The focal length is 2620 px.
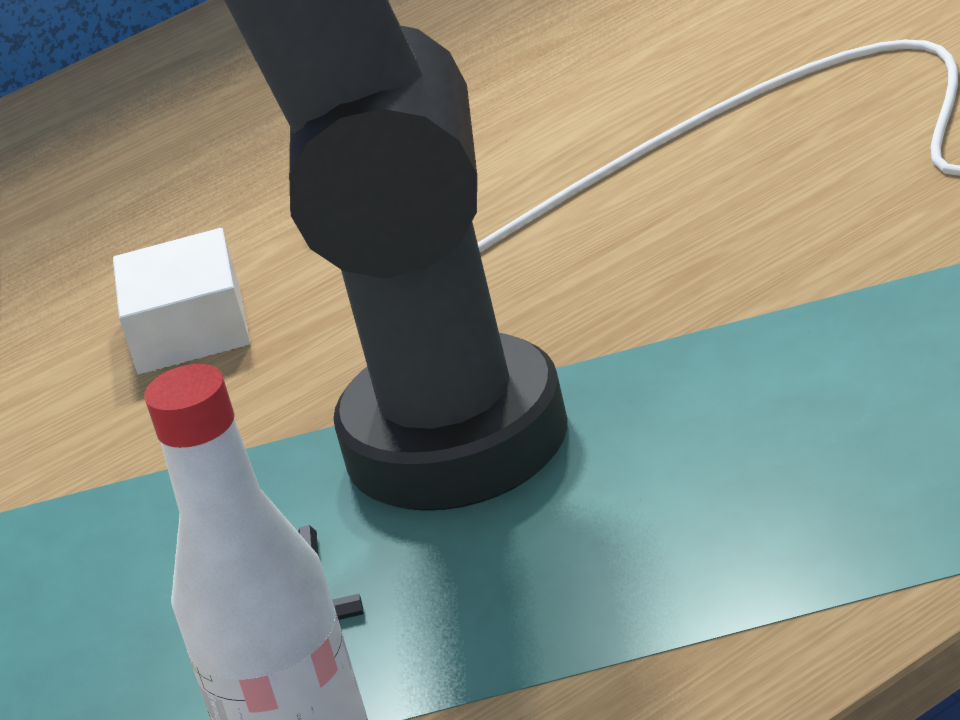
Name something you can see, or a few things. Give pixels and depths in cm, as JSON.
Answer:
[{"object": "bottle", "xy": [244, 571], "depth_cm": 98.7}]

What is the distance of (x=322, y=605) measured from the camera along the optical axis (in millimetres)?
1011

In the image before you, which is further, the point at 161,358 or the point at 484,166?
the point at 484,166

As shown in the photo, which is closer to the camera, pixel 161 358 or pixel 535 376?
pixel 535 376

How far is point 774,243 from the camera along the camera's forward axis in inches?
55.89

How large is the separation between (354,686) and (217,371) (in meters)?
0.151

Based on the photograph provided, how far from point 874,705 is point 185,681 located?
31.7cm

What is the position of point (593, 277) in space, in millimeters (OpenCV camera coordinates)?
(62, -45, 1429)

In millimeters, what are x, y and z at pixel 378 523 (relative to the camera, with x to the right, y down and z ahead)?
(-49, 80, 1274)

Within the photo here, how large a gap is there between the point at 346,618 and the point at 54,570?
171 millimetres

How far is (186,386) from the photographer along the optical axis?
38.09 inches

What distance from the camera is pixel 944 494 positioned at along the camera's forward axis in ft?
3.938

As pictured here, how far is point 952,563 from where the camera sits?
1.157 meters

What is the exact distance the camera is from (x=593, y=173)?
1.516 metres

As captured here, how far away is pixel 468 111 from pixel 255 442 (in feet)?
0.763

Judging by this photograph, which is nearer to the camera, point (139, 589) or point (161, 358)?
point (139, 589)

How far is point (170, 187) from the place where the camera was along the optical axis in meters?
1.625

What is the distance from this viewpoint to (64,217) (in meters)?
1.621
